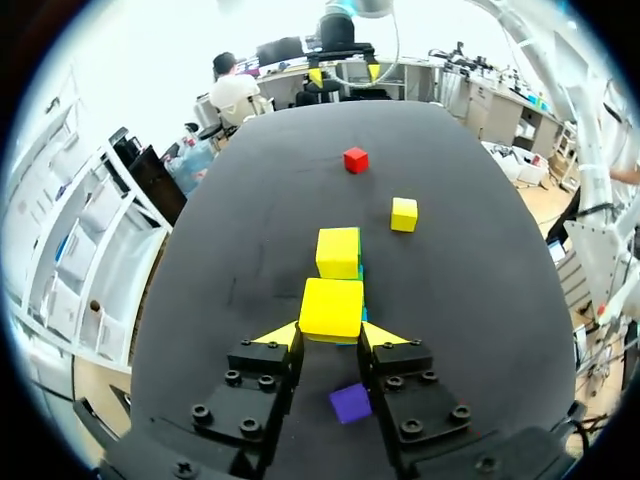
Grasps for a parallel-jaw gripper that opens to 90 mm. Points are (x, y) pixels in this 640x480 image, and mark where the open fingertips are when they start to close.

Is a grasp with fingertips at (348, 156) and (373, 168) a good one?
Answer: Yes

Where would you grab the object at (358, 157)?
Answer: [[335, 167], [376, 161]]

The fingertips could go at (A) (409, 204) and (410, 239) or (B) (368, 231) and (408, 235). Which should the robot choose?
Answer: A

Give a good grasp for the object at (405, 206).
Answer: [[383, 217], [421, 222]]

